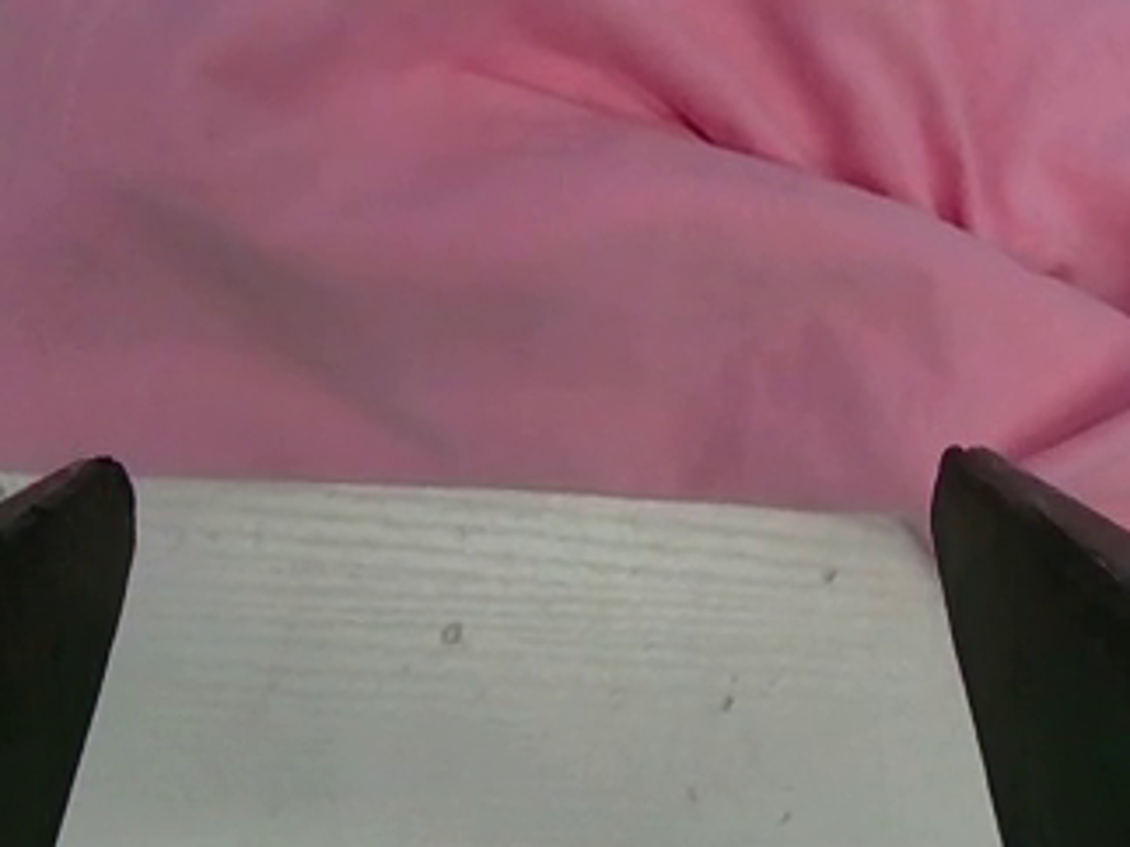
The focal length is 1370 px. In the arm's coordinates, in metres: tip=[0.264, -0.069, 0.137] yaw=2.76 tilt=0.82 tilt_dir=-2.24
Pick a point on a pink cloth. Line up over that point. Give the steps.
Pink cloth: at (606, 36)
Spot straight below the gripper: (381, 333)
Error right in the image ≈ 0.047 m
Error up in the image ≈ 0.058 m
Image right, in the arm's axes = (cos(yaw), sin(yaw)) = (cos(2.76), sin(2.76)) = (-0.928, 0.372)
Image up, in the arm's axes = (-sin(yaw), cos(yaw)) = (-0.372, -0.928)
Move = error right × image right + error up × image up = 0.047 × (-0.928, 0.372) + 0.058 × (-0.372, -0.928) = (-0.065, -0.036) m
Goal = tip + move = (0.264, -0.069) + (-0.065, -0.036) = (0.199, -0.105) m
Distance to move = √((-0.065)² + (-0.036)²) = 0.074 m
Lined up before the move (within 0.02 m)? 0.074 ≥ 0.02, so no
